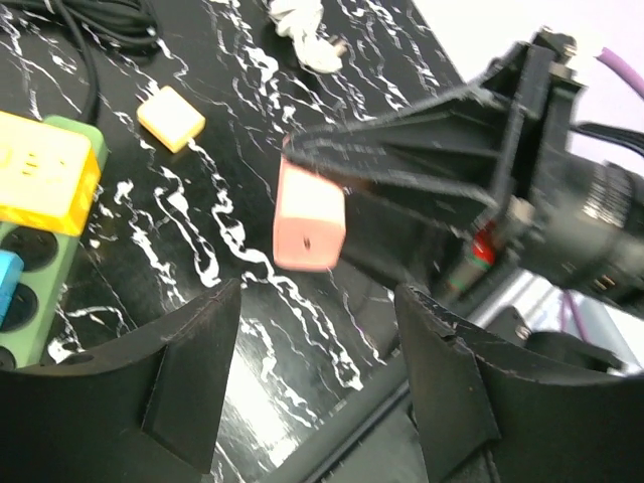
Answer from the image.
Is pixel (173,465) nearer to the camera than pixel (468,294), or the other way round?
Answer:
Going with pixel (173,465).
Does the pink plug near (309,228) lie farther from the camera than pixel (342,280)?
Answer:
No.
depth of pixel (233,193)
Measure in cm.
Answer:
The depth is 39.2 centimetres.
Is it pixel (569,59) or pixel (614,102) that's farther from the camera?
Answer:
Pixel (614,102).
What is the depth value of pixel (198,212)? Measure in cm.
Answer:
Roughly 37.5 centimetres.
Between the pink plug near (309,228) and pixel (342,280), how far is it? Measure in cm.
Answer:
I get 26.9 centimetres.
